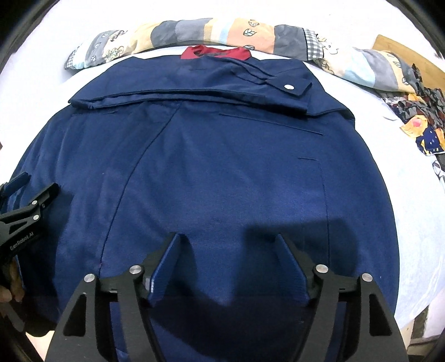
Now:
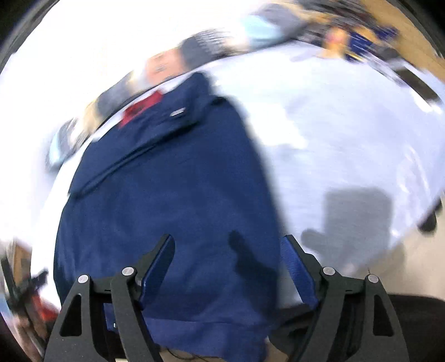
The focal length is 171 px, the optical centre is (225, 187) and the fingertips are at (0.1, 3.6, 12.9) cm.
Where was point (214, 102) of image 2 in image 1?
[342, 111]
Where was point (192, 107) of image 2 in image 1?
[309, 95]
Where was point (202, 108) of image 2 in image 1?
[326, 105]
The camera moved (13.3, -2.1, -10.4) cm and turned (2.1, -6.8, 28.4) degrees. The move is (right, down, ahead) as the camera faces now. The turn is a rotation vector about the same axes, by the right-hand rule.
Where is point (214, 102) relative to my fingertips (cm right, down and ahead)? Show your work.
Match in image 1: (342, 111)
Lens distortion: too large to triangulate
Depth by eye ≈ 28.4 cm
Right of the camera ≈ -2.1 cm
Down from the camera ≈ -15.5 cm
Offset = (right, down, depth) - fingertips = (-2.1, -15.5, 28.4) - (0.1, 3.6, 12.9) = (-2.2, -19.1, 15.5) cm
If I closed now, would that point be between the fingertips? no
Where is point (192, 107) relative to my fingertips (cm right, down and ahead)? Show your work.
Match in image 1: (309, 95)
Lens distortion: too large to triangulate
Depth by eye ≈ 30.2 cm
Right of the camera ≈ -6.4 cm
Down from the camera ≈ -15.5 cm
Offset = (right, down, depth) - fingertips = (-6.4, -15.5, 30.2) - (0.1, 3.6, 12.9) = (-6.5, -19.1, 17.3) cm
If I closed now, would that point be between the fingertips? no
